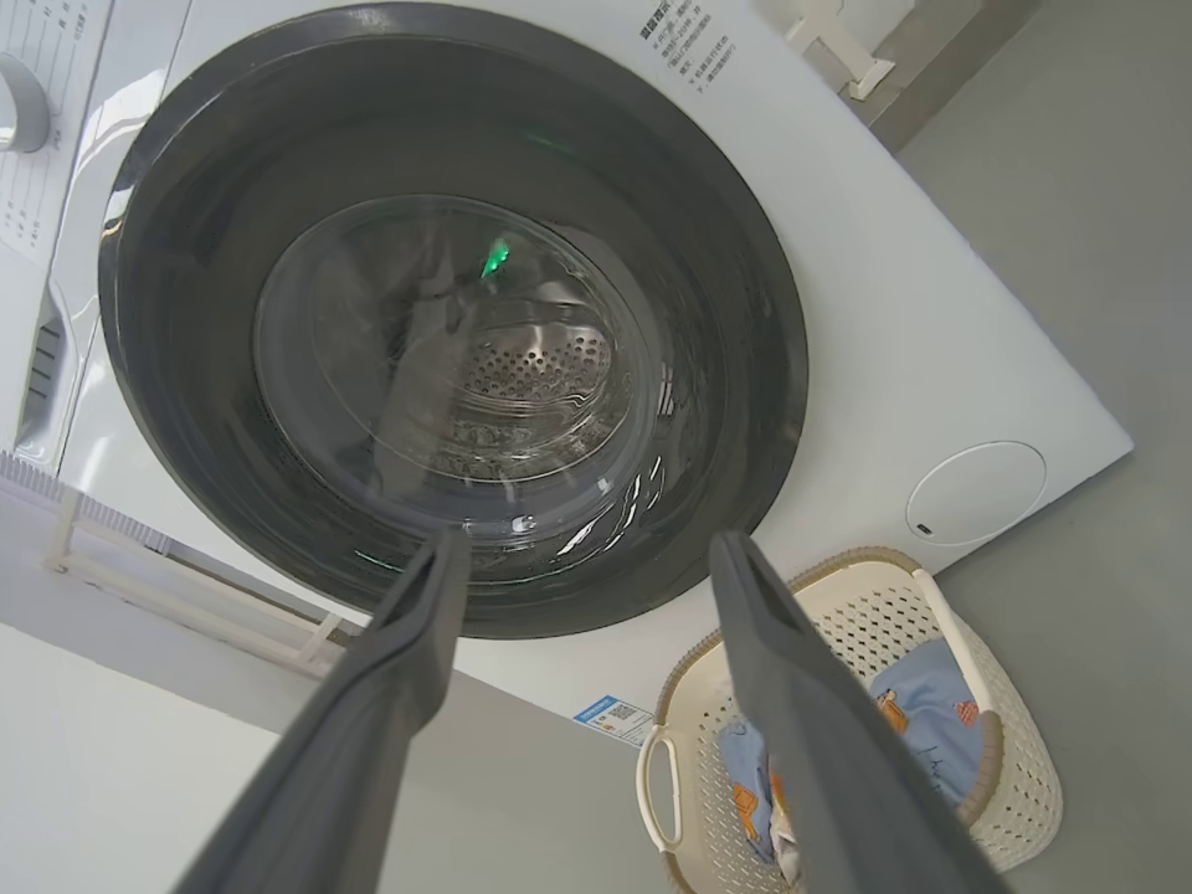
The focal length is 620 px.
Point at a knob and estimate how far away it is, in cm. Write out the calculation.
Pixel: (6, 122)
Edge pixels: (1, 54), (1, 150)
Size in the image = 150 - 54 = 96 px
Actual size ≈ 5.4 cm
Depth = focal length * actual size / size in the image = 620 * 5.4 / 96 = 34.9 cm
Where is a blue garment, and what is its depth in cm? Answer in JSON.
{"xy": [916, 684], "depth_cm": 47.3}
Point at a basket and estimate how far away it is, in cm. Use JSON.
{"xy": [867, 594], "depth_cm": 50.9}
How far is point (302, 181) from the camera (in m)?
0.358
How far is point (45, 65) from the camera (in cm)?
33.2
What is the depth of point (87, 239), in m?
0.387
